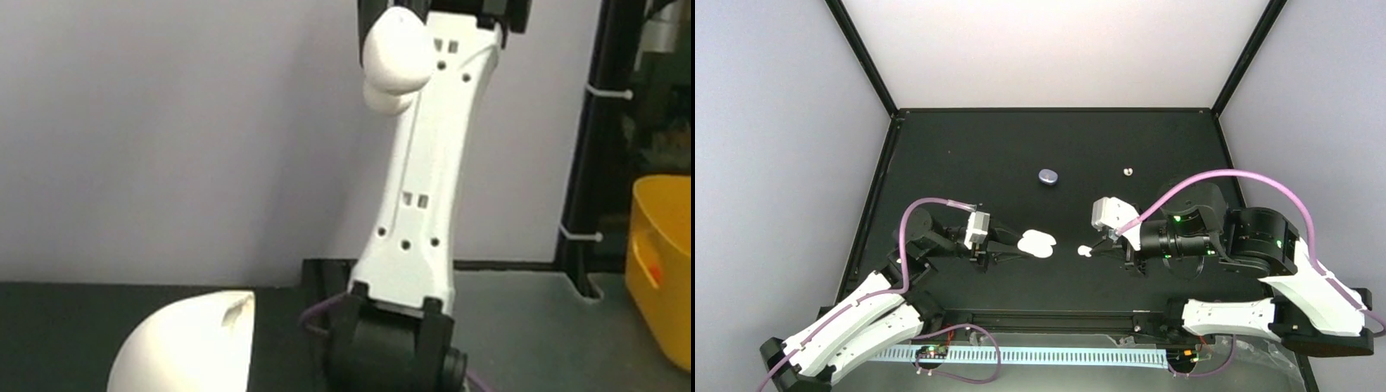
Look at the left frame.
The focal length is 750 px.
[request] If I'm looking through this camera, how far away is point (x=688, y=182), in cm?
[reply] 79.3 cm
[request] how far away is point (x=22, y=114) from the camera in this shot
Use cm.
[reply] 73.0 cm
[request] Estimate the camera's range to point (x=606, y=95). Use cm.
[reply] 76.4 cm
[request] Could you estimate how far point (x=458, y=356) is from the camera, in cm?
[reply] 48.0 cm
[request] What depth would a depth sensor at the camera report for point (x=325, y=257), in cm?
[reply] 83.1 cm
